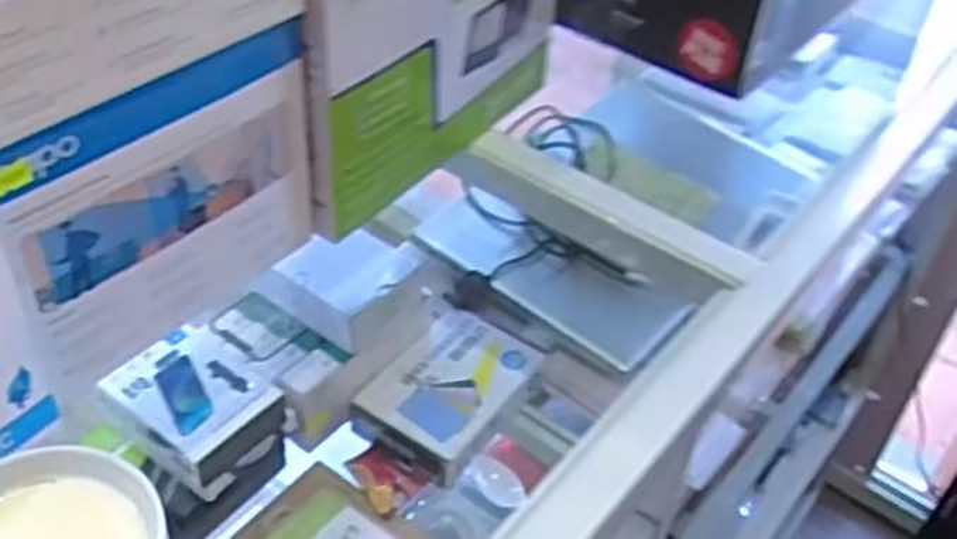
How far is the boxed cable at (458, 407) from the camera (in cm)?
82.5
